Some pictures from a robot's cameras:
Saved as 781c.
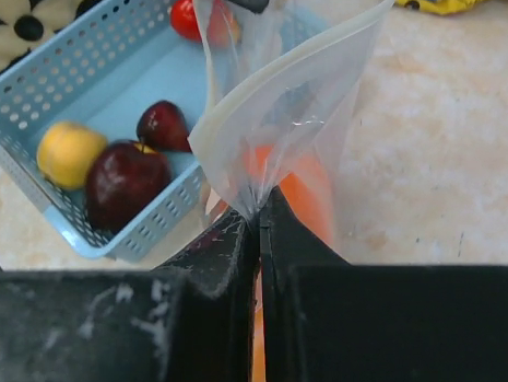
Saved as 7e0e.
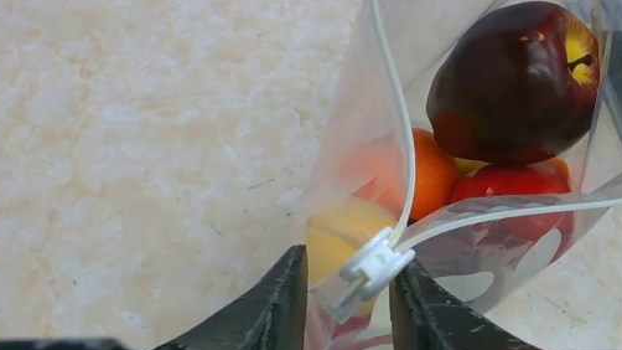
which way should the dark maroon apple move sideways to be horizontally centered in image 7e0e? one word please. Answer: left
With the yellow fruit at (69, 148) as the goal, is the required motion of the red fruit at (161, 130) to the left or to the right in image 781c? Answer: left
